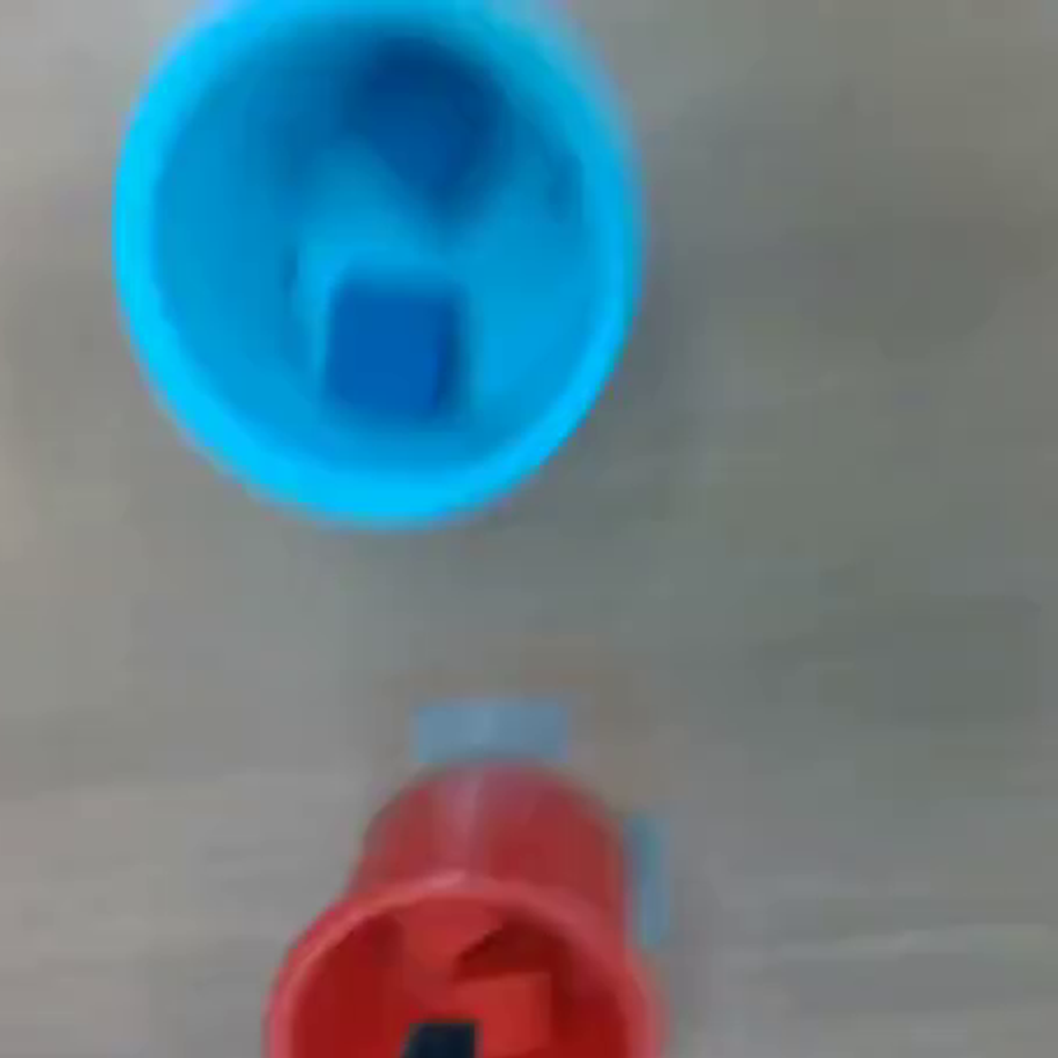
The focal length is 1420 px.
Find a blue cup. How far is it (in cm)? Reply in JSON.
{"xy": [380, 215], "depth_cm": 33.1}
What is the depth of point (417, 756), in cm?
39.0
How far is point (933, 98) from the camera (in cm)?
32.3
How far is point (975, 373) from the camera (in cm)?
34.7
